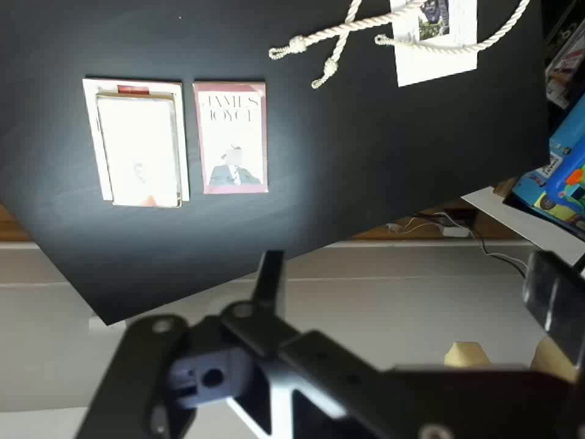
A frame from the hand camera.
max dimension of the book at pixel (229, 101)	184 millimeters
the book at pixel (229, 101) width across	106 millimeters
